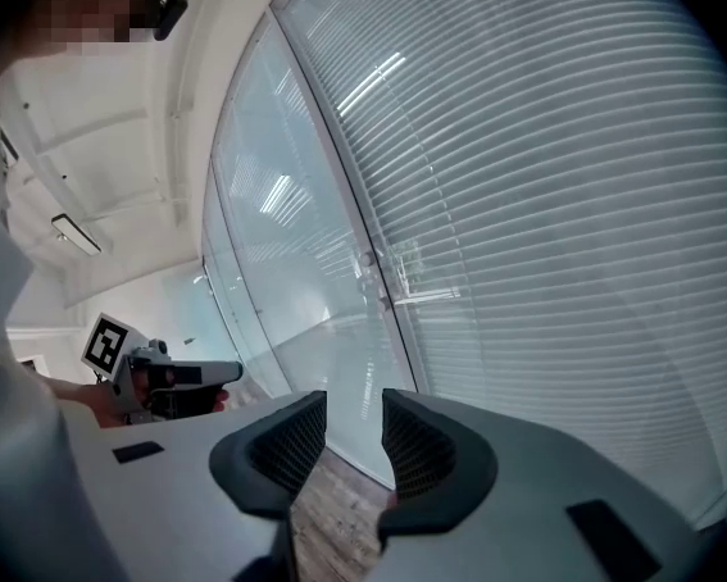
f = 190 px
Need depth of the spot at pixel (x=373, y=383) from the camera. (Unit: m)
=> 0.597 m.
Which one's nearer, the spot at pixel (x=276, y=378) or the spot at pixel (x=242, y=214)?
=> The spot at pixel (x=242, y=214).
The spot at pixel (x=245, y=260) — depth, in m?
=> 1.083 m.
the depth at the spot at pixel (x=409, y=294), in m?
=> 0.427 m.
what is distance of the spot at pixel (x=208, y=216) to the camera
(Unit: m)
=> 1.585 m.
Looking at this photo, what's the depth of the spot at pixel (x=295, y=121), in m?
=> 0.448 m.
